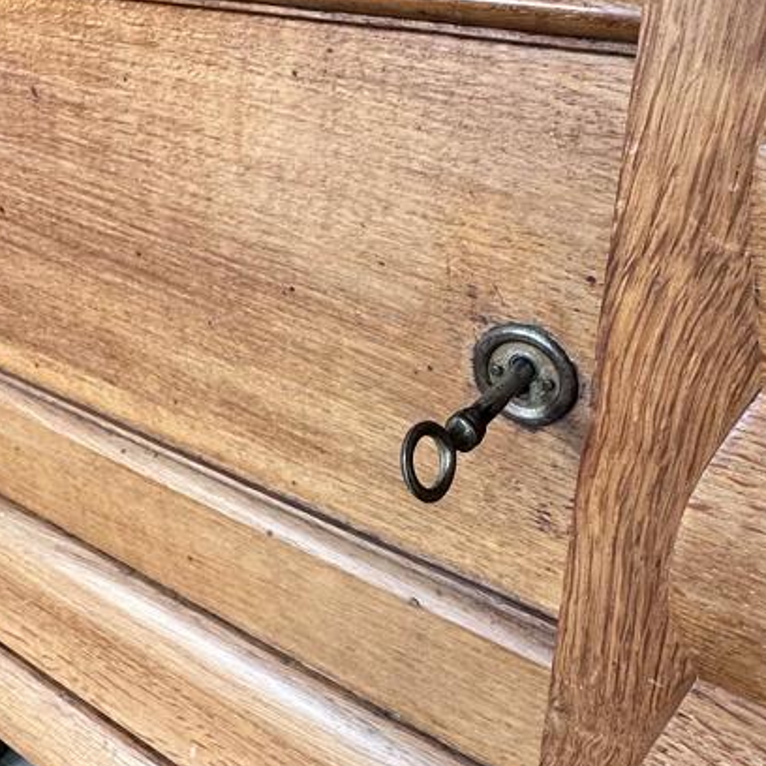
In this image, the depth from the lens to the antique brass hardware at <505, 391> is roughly 281 millimeters.
